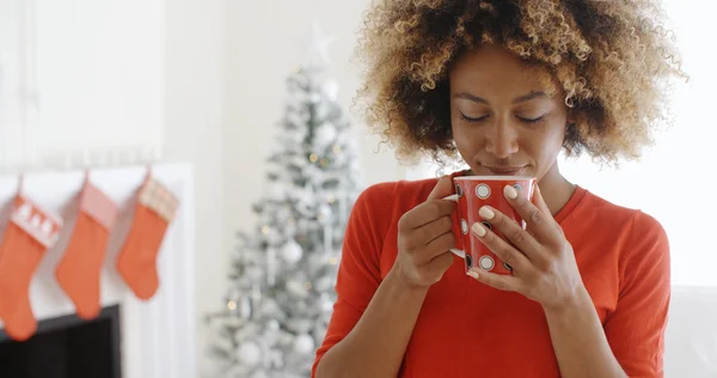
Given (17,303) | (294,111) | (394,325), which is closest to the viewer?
(394,325)

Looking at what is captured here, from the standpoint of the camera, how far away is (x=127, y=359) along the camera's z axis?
3070mm

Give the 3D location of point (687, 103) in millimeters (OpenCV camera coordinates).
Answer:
(1141, -296, 2705)

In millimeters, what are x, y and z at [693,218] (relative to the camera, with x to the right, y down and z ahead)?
(1184, 103, 2758)

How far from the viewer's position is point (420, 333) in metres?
1.05

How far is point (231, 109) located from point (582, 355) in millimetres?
3165

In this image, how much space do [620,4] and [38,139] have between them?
84.2 inches

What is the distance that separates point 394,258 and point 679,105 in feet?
6.49

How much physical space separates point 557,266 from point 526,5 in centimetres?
34

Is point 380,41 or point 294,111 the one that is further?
point 294,111

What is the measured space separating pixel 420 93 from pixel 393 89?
1.6 inches

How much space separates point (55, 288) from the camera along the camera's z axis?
2740 mm

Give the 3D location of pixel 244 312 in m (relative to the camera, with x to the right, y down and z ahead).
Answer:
(-0.44, 0.48, 3.03)

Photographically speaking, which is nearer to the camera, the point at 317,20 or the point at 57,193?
the point at 57,193

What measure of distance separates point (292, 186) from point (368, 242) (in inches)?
74.6

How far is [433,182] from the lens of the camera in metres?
1.17

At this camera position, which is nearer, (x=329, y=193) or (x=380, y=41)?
(x=380, y=41)

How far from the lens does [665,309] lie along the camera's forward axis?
1047mm

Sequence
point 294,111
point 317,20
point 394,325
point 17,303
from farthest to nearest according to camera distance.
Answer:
point 317,20 > point 294,111 > point 17,303 > point 394,325

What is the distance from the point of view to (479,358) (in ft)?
3.35

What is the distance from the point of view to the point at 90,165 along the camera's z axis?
112 inches

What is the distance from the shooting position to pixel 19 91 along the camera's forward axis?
101 inches

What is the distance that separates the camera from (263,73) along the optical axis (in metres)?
3.87
